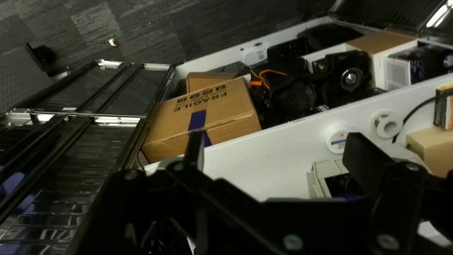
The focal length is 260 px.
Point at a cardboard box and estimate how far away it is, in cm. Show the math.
Position in the image: (214, 110)
Edge pixels: (147, 135), (252, 103)
Size in pixels = sqrt((252 - 147)^2 + (135 - 103)^2) = 110 px
Actual size: about 31.6 cm
Depth = focal length * actual size / size in pixels = 260 * 31.6 / 110 = 74.7 cm
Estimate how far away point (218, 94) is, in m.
0.866
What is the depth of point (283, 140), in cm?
58.7
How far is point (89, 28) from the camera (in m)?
1.417
